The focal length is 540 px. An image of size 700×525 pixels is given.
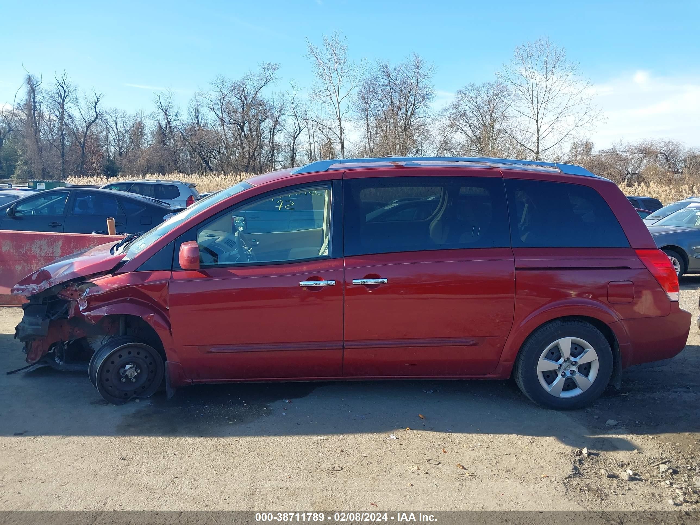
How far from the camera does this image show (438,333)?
13.9 ft

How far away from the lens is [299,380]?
14.2 ft

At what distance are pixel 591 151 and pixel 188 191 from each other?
30.7m

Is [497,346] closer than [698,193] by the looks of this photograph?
Yes

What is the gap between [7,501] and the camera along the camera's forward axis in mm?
3076

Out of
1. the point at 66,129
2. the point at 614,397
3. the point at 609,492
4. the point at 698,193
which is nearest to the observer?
the point at 609,492

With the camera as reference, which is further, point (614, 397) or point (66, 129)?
point (66, 129)

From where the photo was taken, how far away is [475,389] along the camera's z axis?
4789 mm

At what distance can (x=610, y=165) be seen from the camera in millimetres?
40188

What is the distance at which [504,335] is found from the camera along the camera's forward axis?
14.0ft

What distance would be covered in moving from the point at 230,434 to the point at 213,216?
165 cm

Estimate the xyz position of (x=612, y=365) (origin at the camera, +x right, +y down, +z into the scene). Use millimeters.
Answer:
(2134, 835, 4383)

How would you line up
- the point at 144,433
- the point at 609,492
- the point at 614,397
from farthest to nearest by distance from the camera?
the point at 614,397 > the point at 144,433 > the point at 609,492

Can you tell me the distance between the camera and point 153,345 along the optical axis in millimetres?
4551

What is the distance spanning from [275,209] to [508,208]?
1880mm

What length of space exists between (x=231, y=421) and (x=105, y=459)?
90 cm

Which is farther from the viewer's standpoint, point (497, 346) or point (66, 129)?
point (66, 129)

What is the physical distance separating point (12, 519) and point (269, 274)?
84.4 inches

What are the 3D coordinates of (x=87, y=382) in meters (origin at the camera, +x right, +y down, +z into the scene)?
(-2.37, 1.08, 4.88)

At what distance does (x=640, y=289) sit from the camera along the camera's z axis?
4.32 meters

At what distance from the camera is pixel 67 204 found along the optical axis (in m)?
10.3

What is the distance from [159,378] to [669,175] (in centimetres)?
4038

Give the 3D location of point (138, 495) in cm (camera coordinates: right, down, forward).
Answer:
(-123, 136, 316)
